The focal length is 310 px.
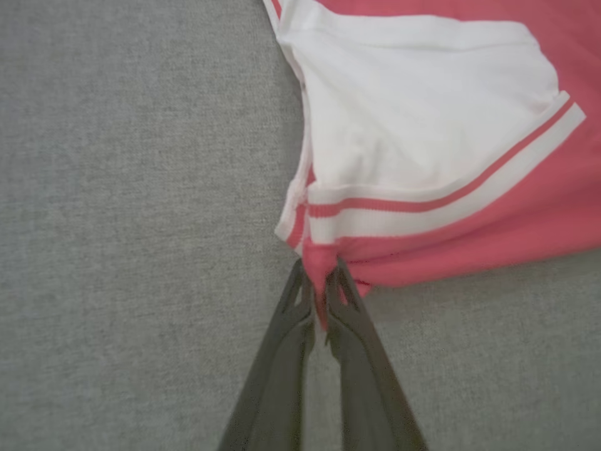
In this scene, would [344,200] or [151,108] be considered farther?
[151,108]

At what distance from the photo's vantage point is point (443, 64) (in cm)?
14.8

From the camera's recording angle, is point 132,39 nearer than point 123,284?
No

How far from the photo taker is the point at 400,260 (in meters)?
0.120

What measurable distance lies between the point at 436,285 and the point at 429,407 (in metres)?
0.051

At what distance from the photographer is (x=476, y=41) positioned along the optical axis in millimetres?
153

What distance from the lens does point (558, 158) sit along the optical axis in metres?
0.135

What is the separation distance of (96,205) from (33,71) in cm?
6.9

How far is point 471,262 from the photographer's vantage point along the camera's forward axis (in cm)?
12.5

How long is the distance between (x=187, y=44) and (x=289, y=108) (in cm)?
5.6

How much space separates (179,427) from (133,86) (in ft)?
0.447

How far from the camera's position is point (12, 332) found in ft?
0.342

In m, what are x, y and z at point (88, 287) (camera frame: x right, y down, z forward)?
(-0.075, 0.022, 0.111)

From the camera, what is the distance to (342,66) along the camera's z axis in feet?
0.452

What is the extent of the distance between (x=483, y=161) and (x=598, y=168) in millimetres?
64

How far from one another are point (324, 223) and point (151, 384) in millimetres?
83

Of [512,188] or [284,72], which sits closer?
[512,188]

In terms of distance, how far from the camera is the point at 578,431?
129 mm

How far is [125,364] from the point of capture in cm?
10.6

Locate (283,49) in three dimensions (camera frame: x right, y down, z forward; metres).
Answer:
(-0.008, -0.081, 0.143)

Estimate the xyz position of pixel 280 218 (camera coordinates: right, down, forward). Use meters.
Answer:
(-0.008, -0.003, 0.123)
